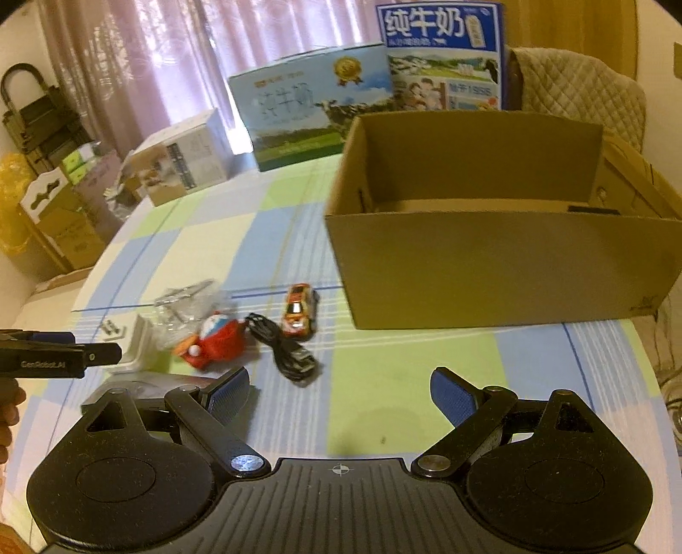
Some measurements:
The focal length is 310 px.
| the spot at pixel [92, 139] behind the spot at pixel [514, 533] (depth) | 126.0 centimetres |
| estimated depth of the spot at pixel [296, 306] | 30.2 centimetres |
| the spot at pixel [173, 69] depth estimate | 108.1 centimetres |
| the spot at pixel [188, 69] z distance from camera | 109.5 centimetres |
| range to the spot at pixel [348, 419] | 23.6 centimetres |
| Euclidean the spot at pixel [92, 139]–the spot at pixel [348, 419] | 207.7 centimetres |
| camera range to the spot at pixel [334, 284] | 33.7 centimetres |
